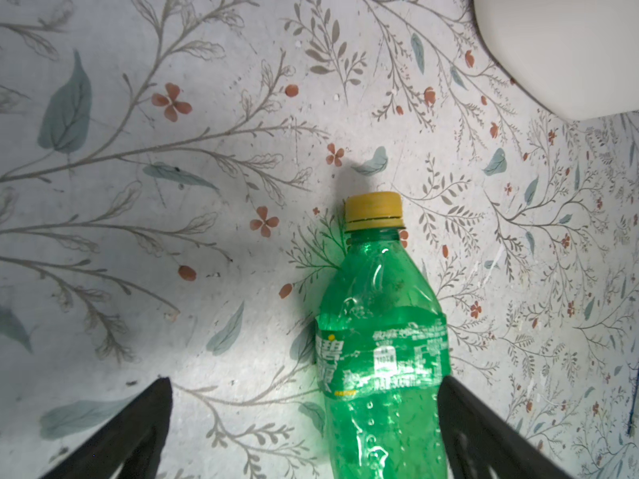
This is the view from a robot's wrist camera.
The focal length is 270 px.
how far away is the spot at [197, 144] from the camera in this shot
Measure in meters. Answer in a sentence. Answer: The camera sees the spot at [197, 144] at a depth of 0.117 meters.
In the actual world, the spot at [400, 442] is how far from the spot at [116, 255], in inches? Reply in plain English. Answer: Straight-line distance, the spot at [400, 442] to the spot at [116, 255]: 5.9 inches.
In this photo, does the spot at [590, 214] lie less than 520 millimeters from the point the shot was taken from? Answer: Yes
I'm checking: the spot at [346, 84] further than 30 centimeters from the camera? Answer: No
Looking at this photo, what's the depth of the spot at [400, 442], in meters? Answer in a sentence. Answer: In this image, the depth of the spot at [400, 442] is roughly 0.130 meters.
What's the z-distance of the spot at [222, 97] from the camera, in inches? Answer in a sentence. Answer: Measured from the camera, the spot at [222, 97] is 4.8 inches away.
